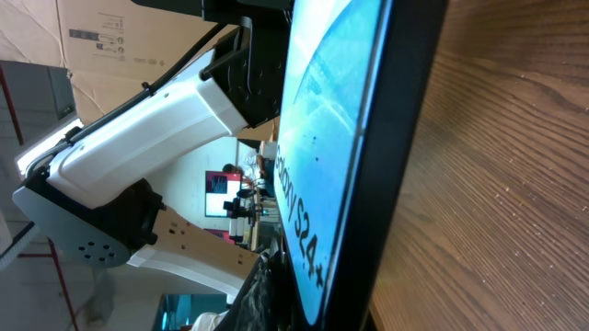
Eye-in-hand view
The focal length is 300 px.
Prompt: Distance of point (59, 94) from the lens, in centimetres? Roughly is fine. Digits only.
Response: 313

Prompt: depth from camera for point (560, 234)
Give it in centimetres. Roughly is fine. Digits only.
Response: 19

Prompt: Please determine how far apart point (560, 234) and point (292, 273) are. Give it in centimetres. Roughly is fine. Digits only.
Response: 22

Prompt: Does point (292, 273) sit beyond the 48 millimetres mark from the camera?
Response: Yes.

